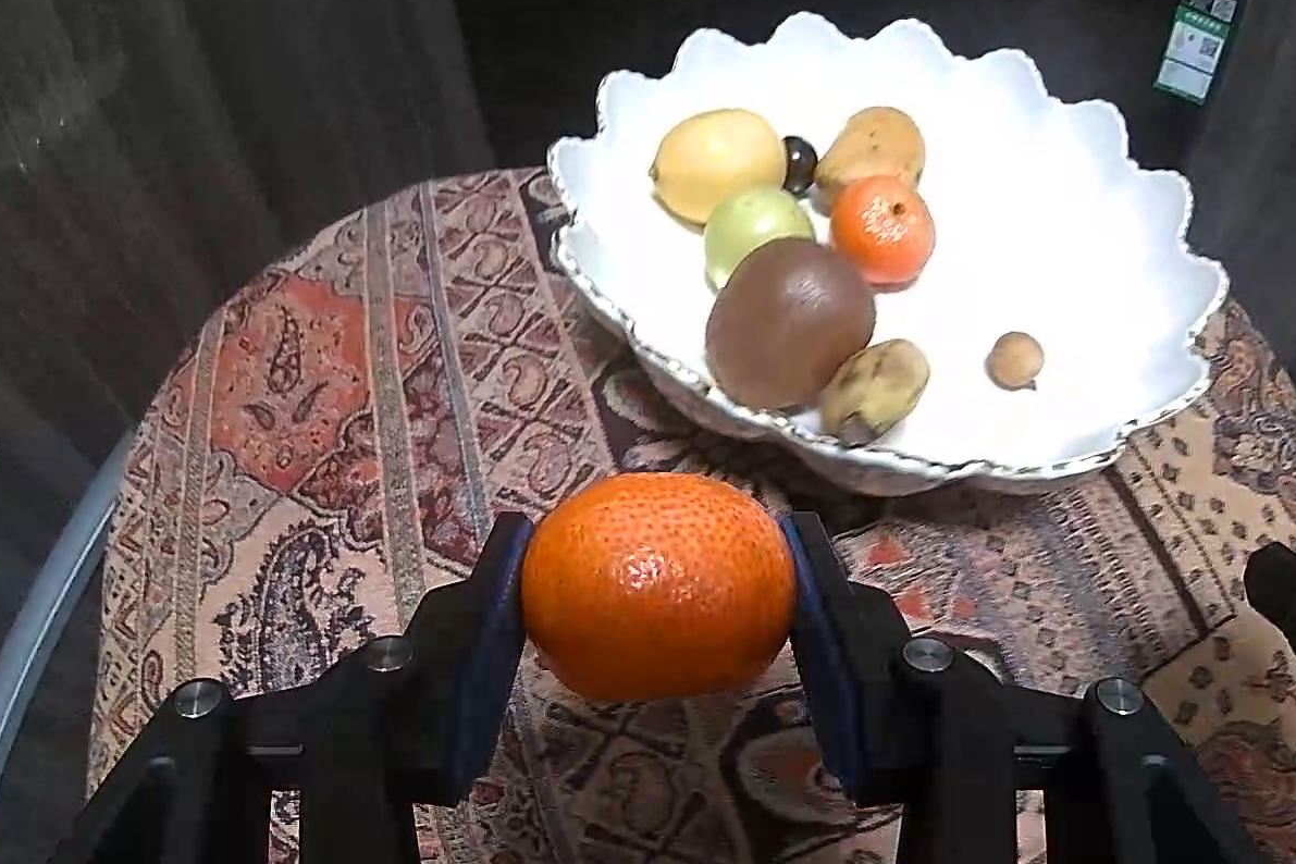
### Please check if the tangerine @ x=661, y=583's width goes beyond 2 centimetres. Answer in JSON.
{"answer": true}

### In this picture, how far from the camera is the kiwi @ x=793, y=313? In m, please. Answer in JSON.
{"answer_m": 0.214}

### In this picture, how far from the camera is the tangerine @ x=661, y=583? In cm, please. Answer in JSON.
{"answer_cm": 9.0}

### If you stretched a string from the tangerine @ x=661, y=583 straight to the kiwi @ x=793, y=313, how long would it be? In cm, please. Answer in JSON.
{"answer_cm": 13.9}

